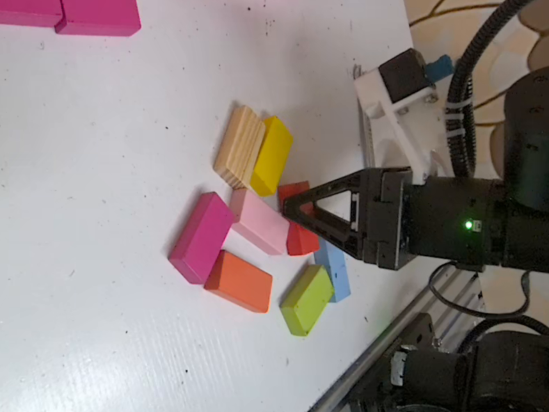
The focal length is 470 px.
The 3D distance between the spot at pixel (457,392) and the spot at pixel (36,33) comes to 0.483 m.
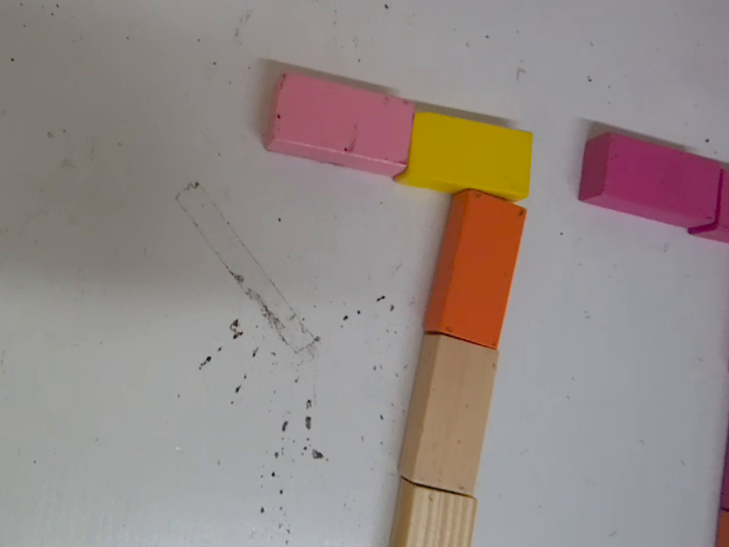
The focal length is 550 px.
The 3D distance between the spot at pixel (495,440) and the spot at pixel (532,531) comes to 0.043 m.
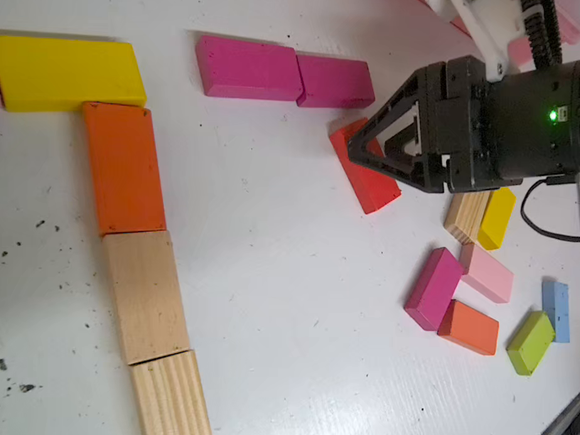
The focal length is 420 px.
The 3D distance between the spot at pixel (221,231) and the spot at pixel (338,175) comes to 0.094 m.
